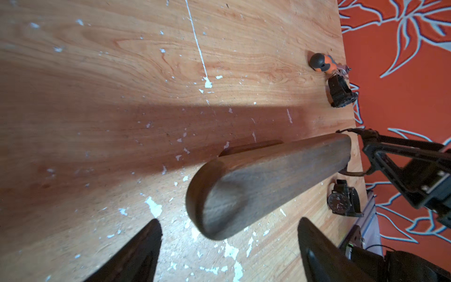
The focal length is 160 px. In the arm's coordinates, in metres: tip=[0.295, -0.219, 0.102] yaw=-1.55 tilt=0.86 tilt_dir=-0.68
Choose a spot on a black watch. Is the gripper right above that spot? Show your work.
Black watch: at (343, 202)
Where the gripper would land: (225, 224)
Gap right in the image: about 0.348 m
Gap up in the image: about -0.043 m (measured in the arm's xy plane; from this camera angle, the point appears above the landing spot)
Image right, in the arm's axes = (cos(yaw), sin(yaw)) = (cos(-1.55), sin(-1.55)) = (0.021, -1.000)
Image up, in the arm's axes = (-sin(yaw), cos(yaw)) = (1.000, 0.021)
Move = gap right * image right + gap up * image up = 0.348 * (0.021, -1.000) + (-0.043) * (1.000, 0.021) = (-0.036, -0.349) m
Target = tip + move = (0.295, -0.219) + (-0.036, -0.349) = (0.259, -0.568) m
Distance to move = sqrt((-0.036)^2 + (-0.349)^2) = 0.351 m
Lined up (within 0.02 m)? 0.351 >= 0.02, so no
